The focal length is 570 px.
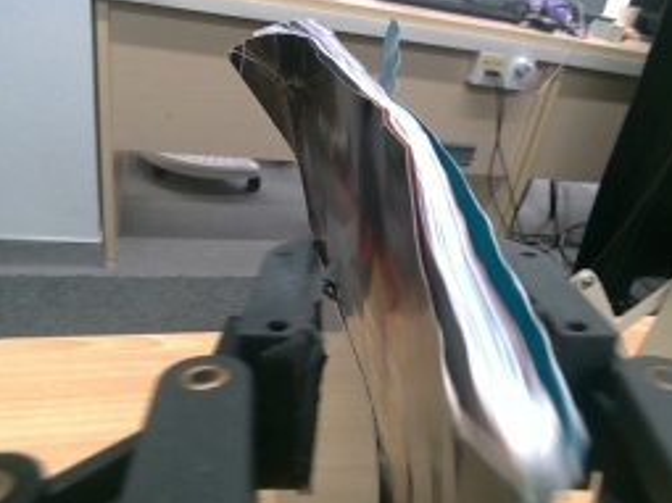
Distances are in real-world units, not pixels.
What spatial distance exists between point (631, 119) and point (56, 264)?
156.3cm

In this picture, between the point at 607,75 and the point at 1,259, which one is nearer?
the point at 1,259

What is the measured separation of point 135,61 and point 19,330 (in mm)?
673

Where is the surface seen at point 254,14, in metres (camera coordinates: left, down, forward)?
(0.191, -0.555, 1.337)

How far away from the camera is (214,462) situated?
2.29 inches

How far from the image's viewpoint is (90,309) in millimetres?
1397

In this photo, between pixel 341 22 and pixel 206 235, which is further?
pixel 206 235

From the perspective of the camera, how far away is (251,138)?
4.980 feet

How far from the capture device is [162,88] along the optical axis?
1389mm

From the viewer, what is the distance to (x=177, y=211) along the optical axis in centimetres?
189.3

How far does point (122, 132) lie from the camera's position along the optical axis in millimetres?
1422

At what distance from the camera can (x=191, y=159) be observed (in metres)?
1.985

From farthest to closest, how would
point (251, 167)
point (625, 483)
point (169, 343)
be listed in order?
point (251, 167), point (169, 343), point (625, 483)

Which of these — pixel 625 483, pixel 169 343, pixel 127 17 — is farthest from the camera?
pixel 127 17

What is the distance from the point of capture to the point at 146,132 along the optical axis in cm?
143.8

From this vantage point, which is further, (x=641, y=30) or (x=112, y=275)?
(x=641, y=30)

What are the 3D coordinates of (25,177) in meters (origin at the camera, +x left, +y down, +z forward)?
(0.763, -0.181, 1.403)

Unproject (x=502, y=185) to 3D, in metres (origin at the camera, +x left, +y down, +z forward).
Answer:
(-0.523, -0.208, 1.799)

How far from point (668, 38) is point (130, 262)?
1.502 meters

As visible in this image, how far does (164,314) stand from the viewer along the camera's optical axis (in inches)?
56.57

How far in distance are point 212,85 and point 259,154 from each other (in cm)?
22.2

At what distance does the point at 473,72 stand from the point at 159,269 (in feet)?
3.348

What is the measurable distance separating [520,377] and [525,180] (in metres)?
1.843
